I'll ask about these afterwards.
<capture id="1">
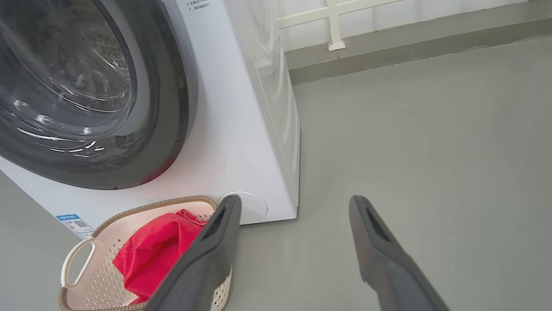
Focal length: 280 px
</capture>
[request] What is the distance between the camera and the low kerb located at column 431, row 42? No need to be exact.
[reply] 44 in
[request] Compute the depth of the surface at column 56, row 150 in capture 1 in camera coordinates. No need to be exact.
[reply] 21 in
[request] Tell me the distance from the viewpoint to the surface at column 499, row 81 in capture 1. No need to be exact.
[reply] 35 in
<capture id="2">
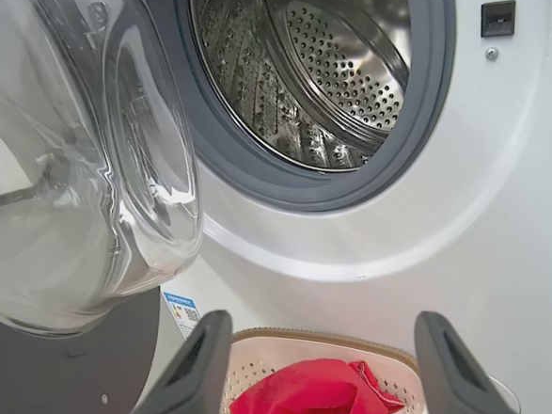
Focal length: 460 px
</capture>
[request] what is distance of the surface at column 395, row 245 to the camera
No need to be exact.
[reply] 18 in
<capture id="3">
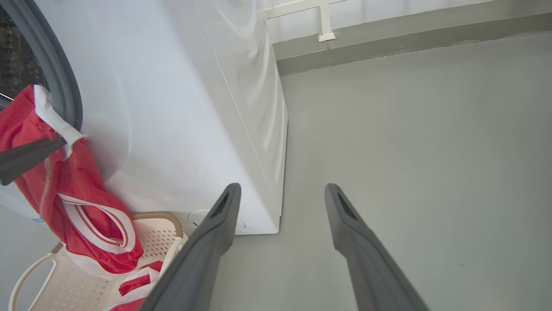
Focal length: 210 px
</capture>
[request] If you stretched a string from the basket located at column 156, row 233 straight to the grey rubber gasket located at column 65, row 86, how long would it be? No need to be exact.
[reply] 11 in
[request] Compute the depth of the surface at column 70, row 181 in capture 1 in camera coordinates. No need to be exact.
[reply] 22 in
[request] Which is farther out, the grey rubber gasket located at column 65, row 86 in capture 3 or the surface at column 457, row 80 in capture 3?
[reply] the surface at column 457, row 80 in capture 3
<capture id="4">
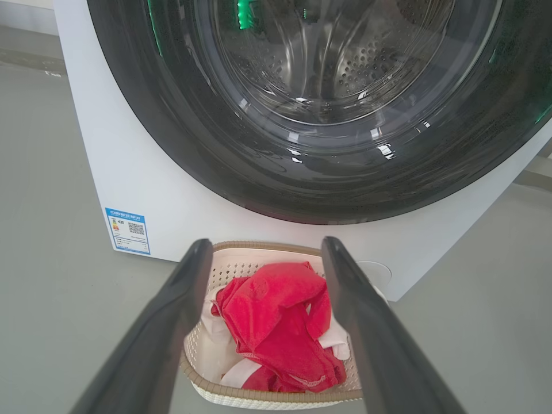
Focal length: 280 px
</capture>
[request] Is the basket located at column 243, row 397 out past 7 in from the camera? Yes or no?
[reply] yes
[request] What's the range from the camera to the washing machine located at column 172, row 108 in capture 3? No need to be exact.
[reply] 9 in
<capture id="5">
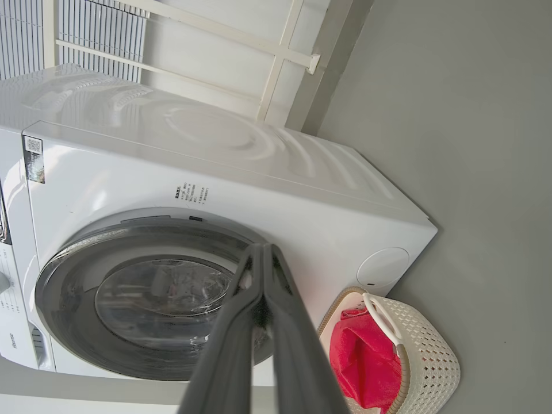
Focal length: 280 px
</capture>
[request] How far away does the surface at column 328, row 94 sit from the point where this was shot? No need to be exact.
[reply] 47 in
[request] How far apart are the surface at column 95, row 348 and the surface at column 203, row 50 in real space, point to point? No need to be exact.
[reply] 46 in
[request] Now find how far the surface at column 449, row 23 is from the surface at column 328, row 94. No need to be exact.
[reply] 21 in
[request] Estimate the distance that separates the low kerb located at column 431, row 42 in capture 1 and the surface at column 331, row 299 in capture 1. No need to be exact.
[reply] 43 in
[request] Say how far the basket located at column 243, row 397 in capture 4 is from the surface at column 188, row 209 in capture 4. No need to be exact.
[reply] 11 in
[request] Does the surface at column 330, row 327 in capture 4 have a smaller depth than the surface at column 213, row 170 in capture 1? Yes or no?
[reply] yes
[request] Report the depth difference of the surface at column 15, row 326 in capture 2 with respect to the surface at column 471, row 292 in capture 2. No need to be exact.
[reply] -6 in
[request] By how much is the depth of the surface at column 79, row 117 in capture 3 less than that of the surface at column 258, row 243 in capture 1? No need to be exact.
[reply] 14 in
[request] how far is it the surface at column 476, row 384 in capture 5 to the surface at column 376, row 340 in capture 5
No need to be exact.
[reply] 6 in
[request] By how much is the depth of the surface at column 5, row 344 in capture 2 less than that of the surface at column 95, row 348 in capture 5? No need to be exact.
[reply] 11 in
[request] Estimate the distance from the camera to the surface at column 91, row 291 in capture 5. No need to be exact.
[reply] 18 in
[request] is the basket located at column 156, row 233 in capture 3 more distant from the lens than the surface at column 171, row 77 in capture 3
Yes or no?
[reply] yes
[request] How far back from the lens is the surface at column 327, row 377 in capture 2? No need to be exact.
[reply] 19 in
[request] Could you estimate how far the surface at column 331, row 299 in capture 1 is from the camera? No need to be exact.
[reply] 19 in
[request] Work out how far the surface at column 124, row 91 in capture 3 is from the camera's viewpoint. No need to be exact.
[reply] 8 in
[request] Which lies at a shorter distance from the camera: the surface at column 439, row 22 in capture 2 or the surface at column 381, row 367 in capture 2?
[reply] the surface at column 439, row 22 in capture 2
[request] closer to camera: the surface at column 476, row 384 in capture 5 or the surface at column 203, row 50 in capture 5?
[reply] the surface at column 476, row 384 in capture 5
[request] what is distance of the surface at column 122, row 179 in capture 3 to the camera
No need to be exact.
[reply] 13 in
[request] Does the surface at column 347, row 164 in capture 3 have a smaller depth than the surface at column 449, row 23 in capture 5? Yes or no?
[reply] yes
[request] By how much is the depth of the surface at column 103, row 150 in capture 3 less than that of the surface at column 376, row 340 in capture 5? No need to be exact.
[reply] 8 in
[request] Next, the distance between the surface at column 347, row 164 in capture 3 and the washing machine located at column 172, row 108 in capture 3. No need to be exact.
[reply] 17 in
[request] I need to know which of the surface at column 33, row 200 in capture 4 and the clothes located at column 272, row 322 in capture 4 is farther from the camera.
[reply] the surface at column 33, row 200 in capture 4
